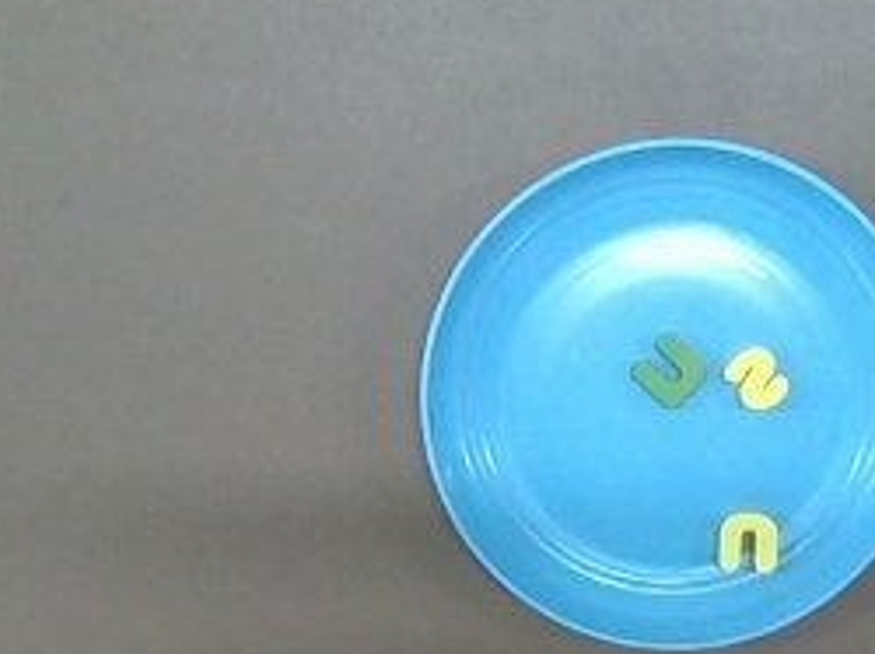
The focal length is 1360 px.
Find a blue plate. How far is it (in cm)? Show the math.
Location: (684, 358)
Edges: (679, 141), (679, 648)
Size in the image = 648 - 141 = 507 px
Actual size ≈ 19.6 cm
Distance = focal length × actual size / size in the image = 1360 × 19.6 / 507 = 52.6 cm
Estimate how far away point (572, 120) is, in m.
0.523
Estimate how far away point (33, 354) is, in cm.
54.6
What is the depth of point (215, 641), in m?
0.571
